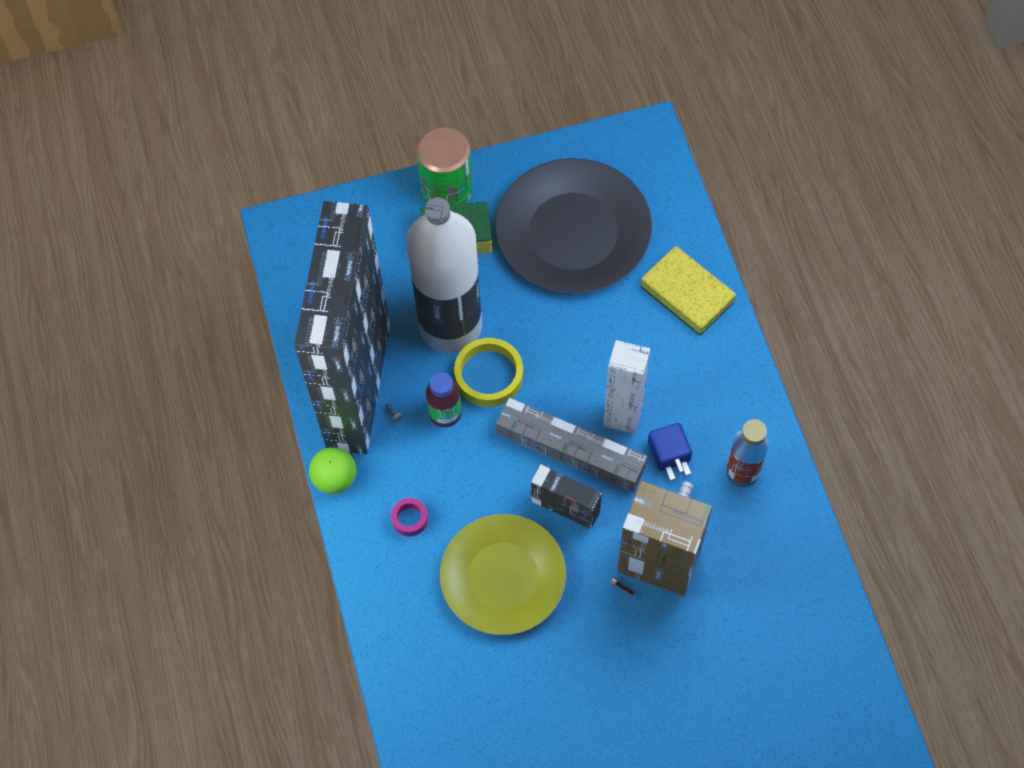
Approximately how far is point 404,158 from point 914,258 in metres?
0.999

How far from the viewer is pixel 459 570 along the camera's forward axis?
2125 mm

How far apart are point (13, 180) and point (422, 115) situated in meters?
0.810

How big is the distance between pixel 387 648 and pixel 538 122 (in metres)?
1.455

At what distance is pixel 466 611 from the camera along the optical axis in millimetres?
2098

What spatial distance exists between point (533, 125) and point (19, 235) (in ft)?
3.341

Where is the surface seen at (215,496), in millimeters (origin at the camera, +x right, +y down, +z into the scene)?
(-528, 200, 2930)

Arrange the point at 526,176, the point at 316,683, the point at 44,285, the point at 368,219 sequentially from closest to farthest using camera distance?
the point at 368,219 < the point at 526,176 < the point at 316,683 < the point at 44,285

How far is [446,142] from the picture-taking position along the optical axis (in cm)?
228.3

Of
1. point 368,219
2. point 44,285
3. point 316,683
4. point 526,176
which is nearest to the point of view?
point 368,219

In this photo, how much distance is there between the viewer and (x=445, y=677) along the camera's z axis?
2.076 m

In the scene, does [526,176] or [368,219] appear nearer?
[368,219]

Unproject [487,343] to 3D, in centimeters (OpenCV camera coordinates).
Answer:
(-3.3, -5.5, 224.6)

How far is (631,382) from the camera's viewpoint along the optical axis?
6.794ft

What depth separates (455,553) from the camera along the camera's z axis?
2132 mm

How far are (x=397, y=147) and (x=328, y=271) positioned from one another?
1.316m

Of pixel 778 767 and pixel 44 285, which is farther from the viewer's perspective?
pixel 44 285

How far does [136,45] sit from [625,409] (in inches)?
65.79

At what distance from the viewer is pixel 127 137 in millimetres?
3254

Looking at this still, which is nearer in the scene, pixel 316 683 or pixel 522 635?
pixel 522 635

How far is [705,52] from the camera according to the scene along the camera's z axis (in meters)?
3.317

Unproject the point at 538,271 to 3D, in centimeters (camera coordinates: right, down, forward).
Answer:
(3.7, -15.8, 230.5)

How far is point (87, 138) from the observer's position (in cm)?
325.5
